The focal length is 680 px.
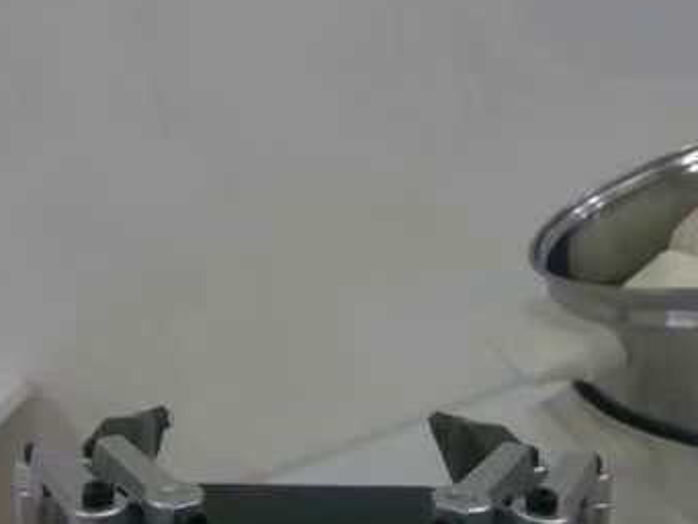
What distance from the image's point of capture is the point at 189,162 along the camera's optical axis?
2.236ft

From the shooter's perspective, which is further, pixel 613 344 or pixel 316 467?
pixel 316 467

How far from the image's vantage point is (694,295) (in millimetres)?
279

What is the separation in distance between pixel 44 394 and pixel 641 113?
0.688 metres

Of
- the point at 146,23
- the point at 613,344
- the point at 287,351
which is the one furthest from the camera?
the point at 287,351

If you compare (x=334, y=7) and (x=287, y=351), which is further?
(x=287, y=351)

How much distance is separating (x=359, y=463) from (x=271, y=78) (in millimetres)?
402

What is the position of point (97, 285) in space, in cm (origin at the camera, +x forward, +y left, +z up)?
(70.2, 27.2, -2.5)

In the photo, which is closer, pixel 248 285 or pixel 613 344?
pixel 613 344

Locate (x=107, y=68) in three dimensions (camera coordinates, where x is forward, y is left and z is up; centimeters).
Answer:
(66.1, 24.7, 19.7)

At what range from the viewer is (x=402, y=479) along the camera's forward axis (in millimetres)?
646

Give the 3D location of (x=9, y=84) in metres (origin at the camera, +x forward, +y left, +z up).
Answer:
(0.659, 0.352, 0.183)

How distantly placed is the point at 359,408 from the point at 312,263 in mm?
167

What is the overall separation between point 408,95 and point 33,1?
38.9 centimetres

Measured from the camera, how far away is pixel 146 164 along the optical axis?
2.232ft

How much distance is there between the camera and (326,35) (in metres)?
0.662

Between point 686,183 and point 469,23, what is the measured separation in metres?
0.282

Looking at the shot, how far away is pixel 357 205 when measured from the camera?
0.695 meters

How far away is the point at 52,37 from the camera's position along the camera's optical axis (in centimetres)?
65.3

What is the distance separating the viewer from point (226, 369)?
724 millimetres

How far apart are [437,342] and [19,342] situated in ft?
1.494

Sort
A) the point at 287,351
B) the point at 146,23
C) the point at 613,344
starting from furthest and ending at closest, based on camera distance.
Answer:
1. the point at 287,351
2. the point at 146,23
3. the point at 613,344

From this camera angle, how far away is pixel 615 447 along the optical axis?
0.354 m
